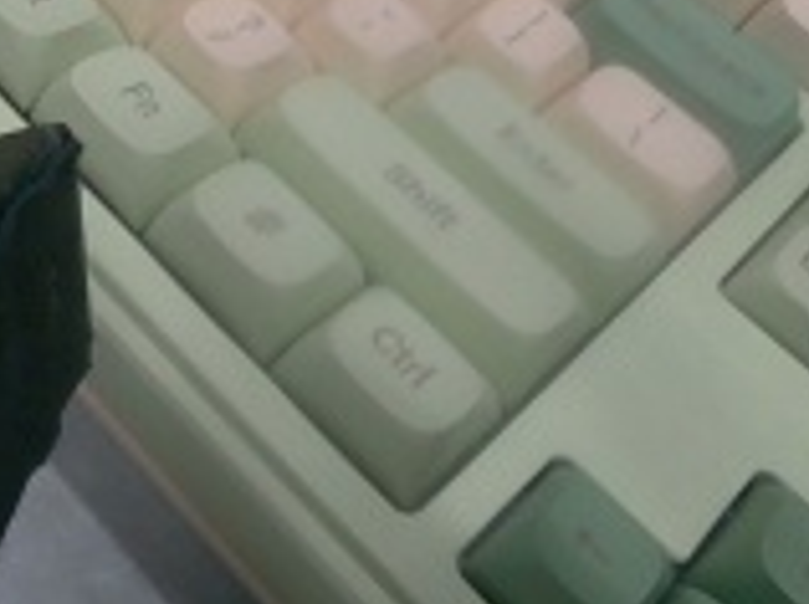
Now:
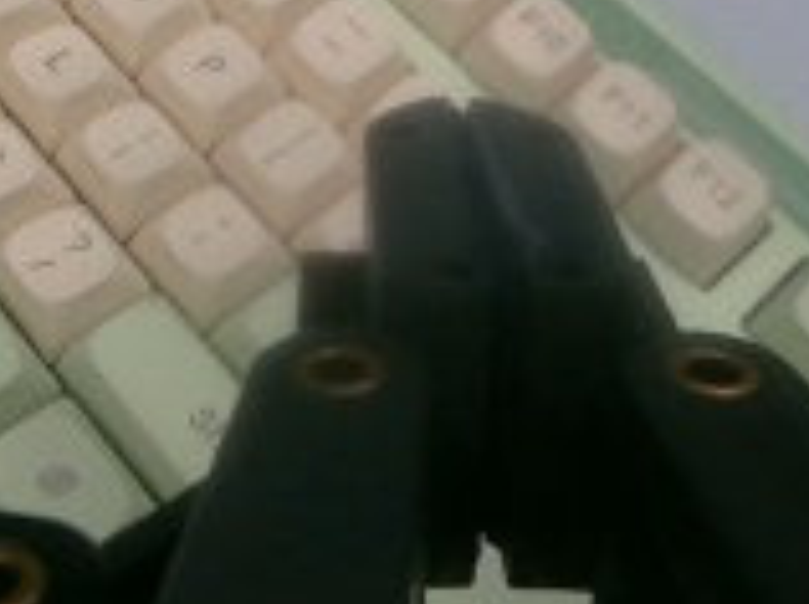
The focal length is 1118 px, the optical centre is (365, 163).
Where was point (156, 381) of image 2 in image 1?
[346, 139]
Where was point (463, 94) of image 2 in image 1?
out of view
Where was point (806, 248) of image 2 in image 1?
out of view
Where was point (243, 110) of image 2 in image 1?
out of view
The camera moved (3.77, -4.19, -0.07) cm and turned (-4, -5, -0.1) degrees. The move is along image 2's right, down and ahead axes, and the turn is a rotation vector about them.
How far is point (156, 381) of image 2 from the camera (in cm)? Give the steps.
Match in image 1: (346, 139)
Lens distortion: small
Without the rotation = (346, 139) rotated by (4, 5, 0.1) degrees = (444, 61)
Shift in y = 61 - 381 = -320 px
Pixels from centre = 61 - 163 = -102 px
Depth = (focal length * move down - pixels from centre * move ahead) / shift = (1118 * (-4.19) - (-102) * (-0.07)) / (-320) = (-4684.42 - 7.14) / (-320) = -4691.56 / (-320) = 14.7 cm
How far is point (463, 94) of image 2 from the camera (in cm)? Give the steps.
Match in image 1: out of view, so can't triangulate
Depth: about 18.2 cm
